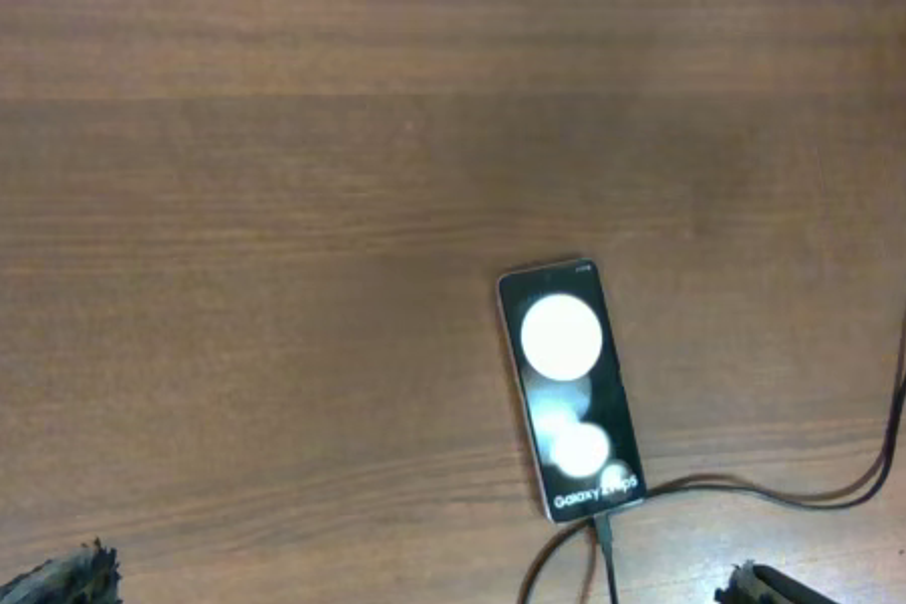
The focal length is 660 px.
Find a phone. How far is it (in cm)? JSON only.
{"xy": [548, 294], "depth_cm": 42.8}
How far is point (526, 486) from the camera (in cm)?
42.8
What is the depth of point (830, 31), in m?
0.492
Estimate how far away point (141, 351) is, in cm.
38.4
